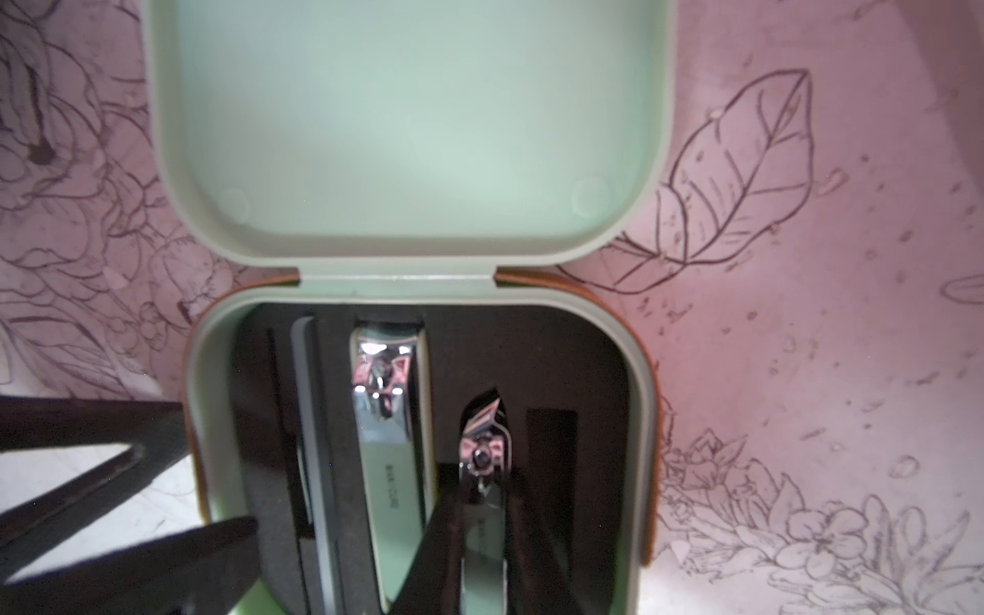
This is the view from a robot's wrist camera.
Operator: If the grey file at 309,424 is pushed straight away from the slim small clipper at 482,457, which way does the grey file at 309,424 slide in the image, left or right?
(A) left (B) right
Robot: A
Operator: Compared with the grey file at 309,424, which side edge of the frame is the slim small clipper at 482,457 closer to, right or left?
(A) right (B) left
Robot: A
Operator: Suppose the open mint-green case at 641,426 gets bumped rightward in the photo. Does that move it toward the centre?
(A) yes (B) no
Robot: B
